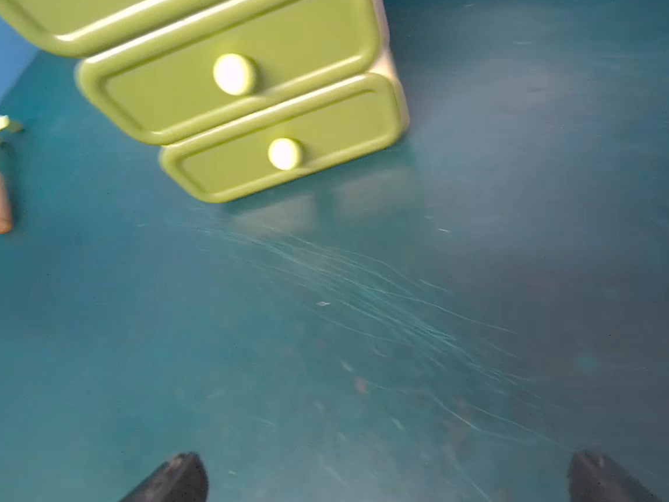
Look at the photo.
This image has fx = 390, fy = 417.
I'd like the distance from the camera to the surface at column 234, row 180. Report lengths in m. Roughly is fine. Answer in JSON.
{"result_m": 0.36}
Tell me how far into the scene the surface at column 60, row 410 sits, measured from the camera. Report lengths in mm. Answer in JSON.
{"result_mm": 346}
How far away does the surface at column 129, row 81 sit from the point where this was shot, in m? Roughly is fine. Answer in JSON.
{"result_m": 0.27}
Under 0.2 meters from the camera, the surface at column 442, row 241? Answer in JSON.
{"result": false}
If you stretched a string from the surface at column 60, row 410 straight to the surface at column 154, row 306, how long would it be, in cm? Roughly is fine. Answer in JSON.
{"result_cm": 10}
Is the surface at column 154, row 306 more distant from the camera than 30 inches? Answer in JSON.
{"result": false}
